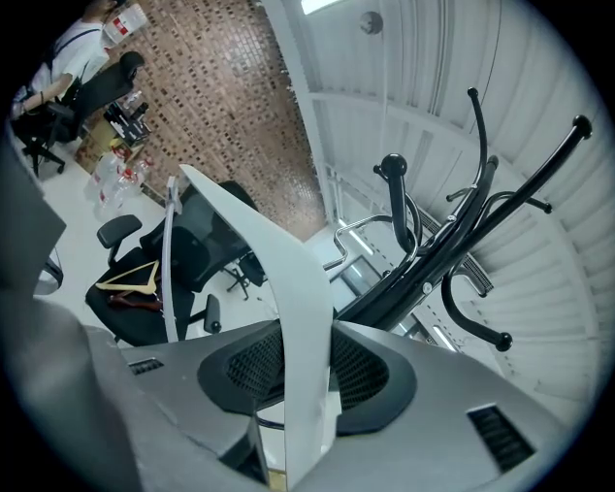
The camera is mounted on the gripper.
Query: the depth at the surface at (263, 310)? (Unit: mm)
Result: About 3469 mm.
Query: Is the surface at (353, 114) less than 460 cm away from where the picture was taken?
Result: Yes.
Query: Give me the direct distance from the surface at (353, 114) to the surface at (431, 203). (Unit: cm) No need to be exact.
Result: About 212 cm.
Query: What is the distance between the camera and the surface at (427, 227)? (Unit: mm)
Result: About 1983 mm.
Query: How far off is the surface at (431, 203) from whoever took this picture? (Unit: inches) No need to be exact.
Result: About 80 in.
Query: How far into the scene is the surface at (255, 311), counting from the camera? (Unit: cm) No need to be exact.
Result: About 312 cm.
